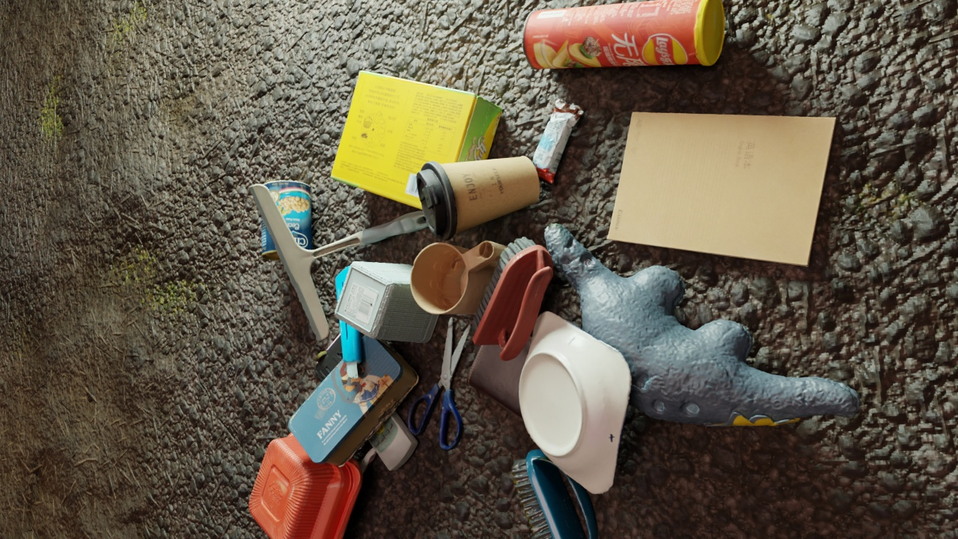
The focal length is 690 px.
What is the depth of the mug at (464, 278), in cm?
82.9
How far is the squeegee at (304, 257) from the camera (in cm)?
97.2
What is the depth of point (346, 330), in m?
0.915
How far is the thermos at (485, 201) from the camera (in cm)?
81.0
